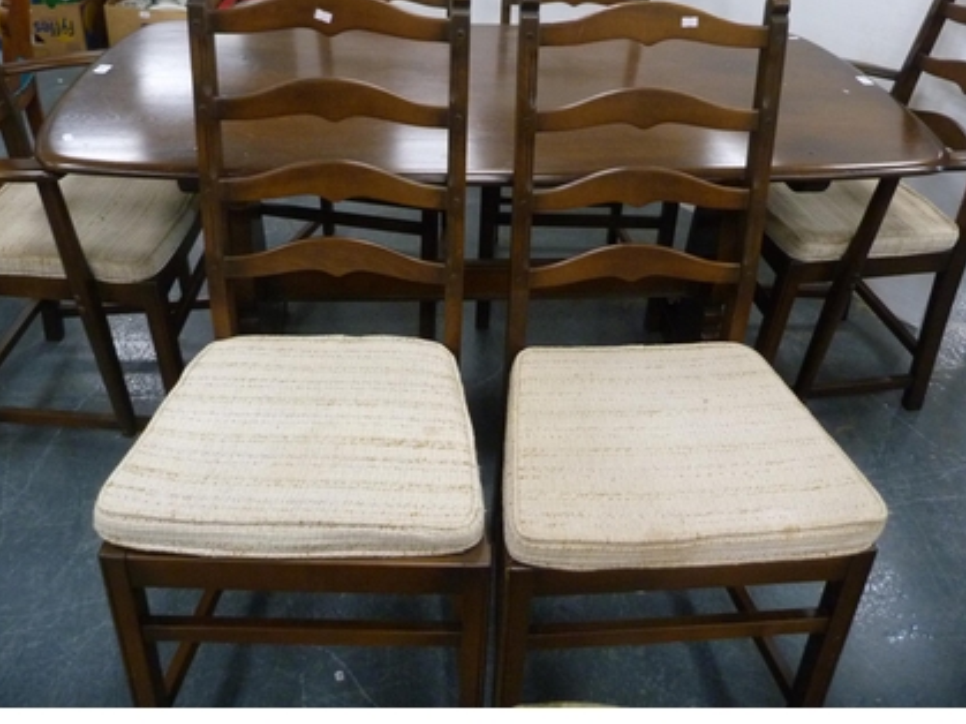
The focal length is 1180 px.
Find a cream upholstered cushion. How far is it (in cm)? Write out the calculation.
Location: (303, 453)
Edge pixels: (109, 480), (473, 439)
Size in pixels = √((473 − 109)² + (480 − 439)²) = 366 px
Real size ≈ 47.3 cm
Depth = focal length × real size ÷ size in pixels = 1180 × 47.3 ÷ 366 = 152.5 cm
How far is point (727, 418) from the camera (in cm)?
161.7
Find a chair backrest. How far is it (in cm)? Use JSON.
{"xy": [342, 157], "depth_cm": 178.0}
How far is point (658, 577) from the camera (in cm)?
147.2
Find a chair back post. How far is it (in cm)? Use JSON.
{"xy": [524, 176], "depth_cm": 166.1}
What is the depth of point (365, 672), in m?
1.781
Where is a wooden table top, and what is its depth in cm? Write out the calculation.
Location: (157, 107)
Edge pixels: (61, 100), (939, 148)
Size in pixels = √((939 − 61)² + (148 − 100)²) = 879 px
Real size ≈ 147.2 cm
Depth = focal length × real size ÷ size in pixels = 1180 × 147.2 ÷ 879 = 197.6 cm
